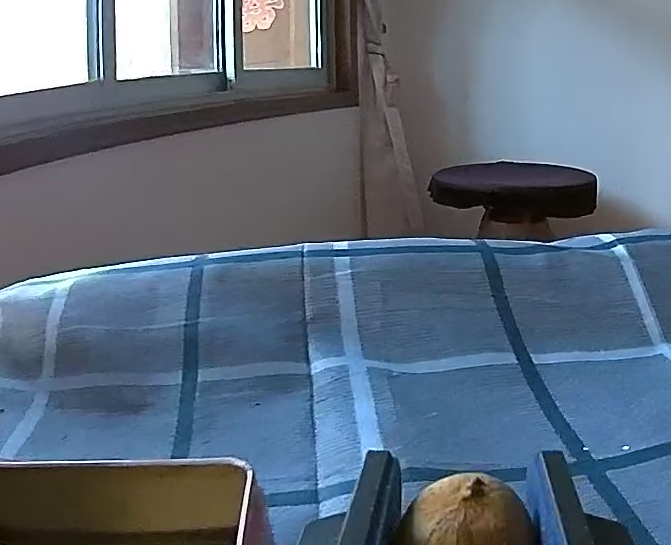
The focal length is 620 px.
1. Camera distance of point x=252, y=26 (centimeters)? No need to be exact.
201 centimeters.
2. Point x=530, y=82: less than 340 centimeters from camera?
Yes.
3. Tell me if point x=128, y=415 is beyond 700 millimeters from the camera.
No.
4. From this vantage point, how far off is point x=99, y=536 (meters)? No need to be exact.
0.24 meters.
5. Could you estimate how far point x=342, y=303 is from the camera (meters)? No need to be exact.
0.40 meters.
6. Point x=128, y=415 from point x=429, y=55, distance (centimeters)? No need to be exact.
248 centimeters.
